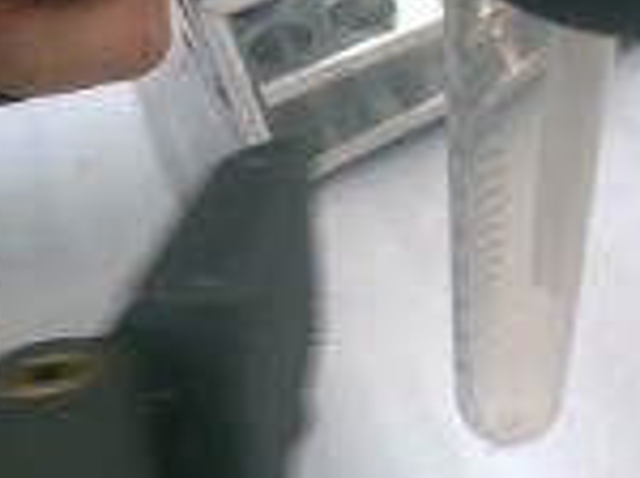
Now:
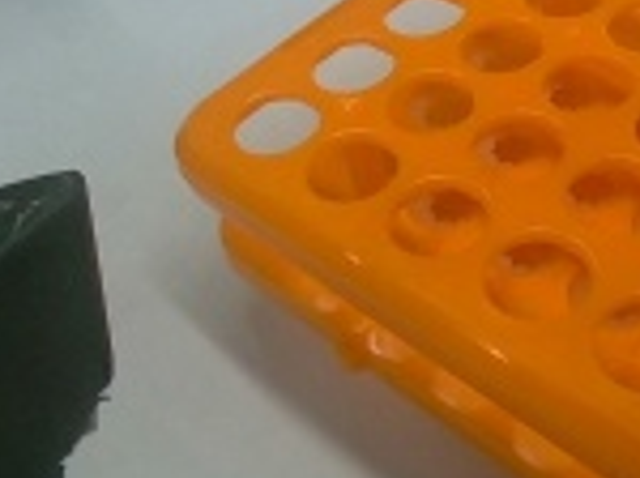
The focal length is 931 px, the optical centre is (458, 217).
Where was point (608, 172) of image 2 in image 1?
out of view
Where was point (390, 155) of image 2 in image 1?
out of view
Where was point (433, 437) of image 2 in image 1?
out of view
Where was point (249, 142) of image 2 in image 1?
out of view
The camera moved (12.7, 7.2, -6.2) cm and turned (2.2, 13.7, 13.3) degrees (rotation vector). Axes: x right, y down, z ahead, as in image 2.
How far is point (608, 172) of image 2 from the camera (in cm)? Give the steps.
In image 1: out of view, so can't triangulate
Estimated depth ≈ 17.2 cm
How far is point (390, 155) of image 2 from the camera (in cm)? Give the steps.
In image 1: out of view, so can't triangulate
Estimated depth ≈ 18.0 cm
